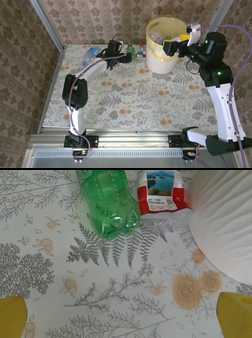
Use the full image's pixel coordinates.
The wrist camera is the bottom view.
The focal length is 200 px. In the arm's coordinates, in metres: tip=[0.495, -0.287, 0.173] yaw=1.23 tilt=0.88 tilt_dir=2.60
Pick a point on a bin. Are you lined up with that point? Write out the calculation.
Bin: at (240, 212)
Where the gripper would land, going straight down: (90, 311)
Gap right in the picture ≈ 0.142 m
Gap up in the picture ≈ 0.092 m
Picture right, in the arm's axes = (cos(yaw), sin(yaw)) = (cos(1.23), sin(1.23)) = (0.334, 0.942)
Picture up, in the arm's axes = (-sin(yaw), cos(yaw)) = (-0.942, 0.334)
Move = gap right · picture right + gap up · picture up = 0.142 · (0.334, 0.942) + 0.092 · (-0.942, 0.334) = (-0.039, 0.164) m
Target = tip + move = (0.495, -0.287) + (-0.039, 0.164) = (0.456, -0.123) m
Length of the move = √((-0.039)² + 0.164²) = 0.169 m
Lined up (within 0.02 m)? 0.169 ≥ 0.02, so no
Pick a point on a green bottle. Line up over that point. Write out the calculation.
Green bottle: at (104, 192)
Where the gripper would land, going straight down: (90, 311)
Gap right in the picture ≈ 0.006 m
Gap up in the picture ≈ 0.125 m
Picture right, in the arm's axes = (cos(yaw), sin(yaw)) = (cos(1.23), sin(1.23)) = (0.334, 0.942)
Picture up, in the arm's axes = (-sin(yaw), cos(yaw)) = (-0.942, 0.334)
Move = gap right · picture right + gap up · picture up = 0.006 · (0.334, 0.942) + 0.125 · (-0.942, 0.334) = (-0.116, 0.047) m
Target = tip + move = (0.495, -0.287) + (-0.116, 0.047) = (0.379, -0.240) m
Length of the move = √((-0.116)² + 0.047²) = 0.125 m
Lined up already (within 0.02 m)? 0.125 ≥ 0.02, so no
